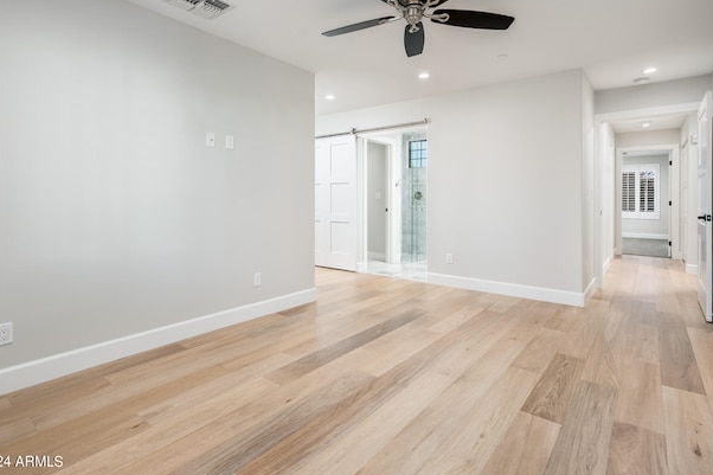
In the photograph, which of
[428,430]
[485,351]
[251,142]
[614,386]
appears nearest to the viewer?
[428,430]

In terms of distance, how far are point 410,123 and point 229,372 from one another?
3987 mm

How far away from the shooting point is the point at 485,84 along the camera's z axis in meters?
4.47

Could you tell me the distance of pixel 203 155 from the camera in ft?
10.3

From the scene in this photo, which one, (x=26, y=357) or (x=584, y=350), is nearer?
(x=26, y=357)

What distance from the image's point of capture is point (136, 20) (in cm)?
268

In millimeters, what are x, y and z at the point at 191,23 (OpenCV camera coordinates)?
(-1296, -1684, 2940)

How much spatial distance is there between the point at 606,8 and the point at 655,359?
2507 mm

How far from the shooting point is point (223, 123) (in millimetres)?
3251

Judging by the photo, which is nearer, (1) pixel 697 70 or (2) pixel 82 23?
(2) pixel 82 23

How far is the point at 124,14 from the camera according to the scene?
262cm

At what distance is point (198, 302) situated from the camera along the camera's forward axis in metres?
3.16

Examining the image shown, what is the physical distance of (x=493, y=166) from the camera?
453cm

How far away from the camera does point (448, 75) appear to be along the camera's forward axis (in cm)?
414

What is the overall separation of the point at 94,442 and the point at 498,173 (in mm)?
4343

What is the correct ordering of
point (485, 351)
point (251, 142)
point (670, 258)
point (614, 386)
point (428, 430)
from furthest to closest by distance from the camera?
point (670, 258)
point (251, 142)
point (485, 351)
point (614, 386)
point (428, 430)

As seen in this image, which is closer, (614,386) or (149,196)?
(614,386)

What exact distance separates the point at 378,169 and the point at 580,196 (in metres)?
3.75

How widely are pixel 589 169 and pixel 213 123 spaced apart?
13.4ft

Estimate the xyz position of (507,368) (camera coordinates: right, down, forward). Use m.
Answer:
(1.00, 0.87, 2.51)

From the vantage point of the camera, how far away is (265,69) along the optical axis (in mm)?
3582

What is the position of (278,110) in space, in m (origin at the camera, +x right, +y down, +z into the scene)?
(-0.77, -1.26, 3.72)

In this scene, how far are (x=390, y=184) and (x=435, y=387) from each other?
495cm
